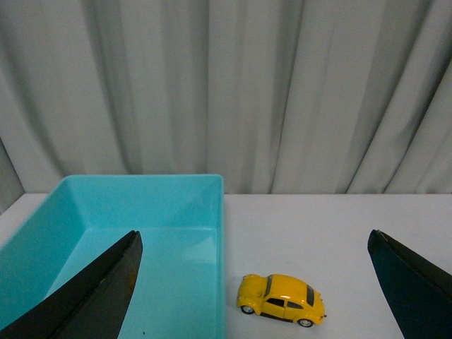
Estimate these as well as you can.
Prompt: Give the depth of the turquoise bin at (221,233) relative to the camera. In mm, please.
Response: Somewhere near 324 mm.

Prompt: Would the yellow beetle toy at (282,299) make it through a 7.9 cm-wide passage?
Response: Yes

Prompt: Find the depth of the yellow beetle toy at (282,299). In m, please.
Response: The camera is 0.327 m from the yellow beetle toy at (282,299).

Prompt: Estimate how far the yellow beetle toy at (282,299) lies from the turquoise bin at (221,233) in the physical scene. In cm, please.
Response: 10.6 cm

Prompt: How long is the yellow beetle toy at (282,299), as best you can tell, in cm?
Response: Around 10.5 cm, longest side.

